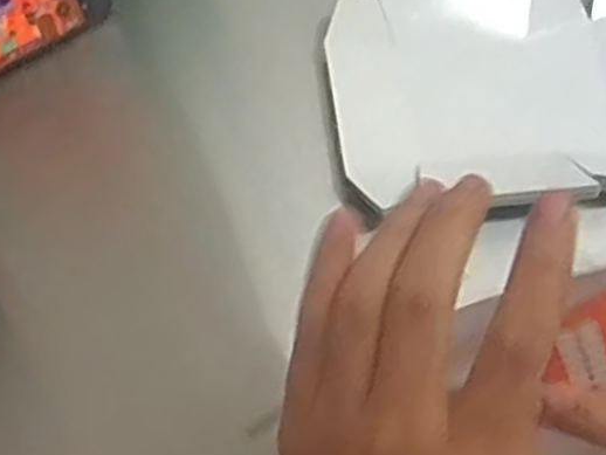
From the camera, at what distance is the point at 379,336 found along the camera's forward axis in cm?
24.1

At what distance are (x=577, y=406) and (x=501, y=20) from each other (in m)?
0.323

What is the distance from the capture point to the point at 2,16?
568 mm

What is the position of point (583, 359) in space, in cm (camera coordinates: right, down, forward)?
(10.4, 4.9, 31.4)

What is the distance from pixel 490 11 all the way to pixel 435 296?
1.255ft

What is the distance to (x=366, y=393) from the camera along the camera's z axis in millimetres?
241

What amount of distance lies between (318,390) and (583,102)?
1.250ft

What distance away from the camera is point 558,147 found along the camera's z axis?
1.781 feet

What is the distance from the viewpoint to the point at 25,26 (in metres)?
0.580

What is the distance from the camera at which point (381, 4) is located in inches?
22.98

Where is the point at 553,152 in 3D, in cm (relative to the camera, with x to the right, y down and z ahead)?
(15.4, -4.5, 53.3)

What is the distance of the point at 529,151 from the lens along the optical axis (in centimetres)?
53.3

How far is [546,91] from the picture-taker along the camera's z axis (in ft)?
1.841

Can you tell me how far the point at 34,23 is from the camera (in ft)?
1.913

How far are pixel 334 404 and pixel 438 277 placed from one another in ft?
0.155

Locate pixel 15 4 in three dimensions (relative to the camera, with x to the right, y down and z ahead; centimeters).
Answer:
(-18.1, -14.0, 56.8)
